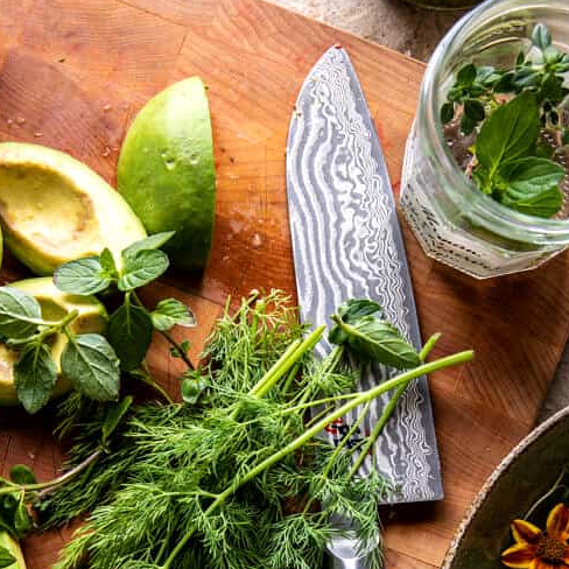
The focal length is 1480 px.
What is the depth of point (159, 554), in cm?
56.1
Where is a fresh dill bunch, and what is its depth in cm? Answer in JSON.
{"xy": [215, 504], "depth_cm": 55.0}
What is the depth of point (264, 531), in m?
0.566
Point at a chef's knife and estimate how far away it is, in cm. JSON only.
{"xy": [402, 450], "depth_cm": 57.4}
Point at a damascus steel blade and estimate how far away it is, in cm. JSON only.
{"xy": [356, 252], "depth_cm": 57.9}
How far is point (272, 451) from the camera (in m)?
0.561
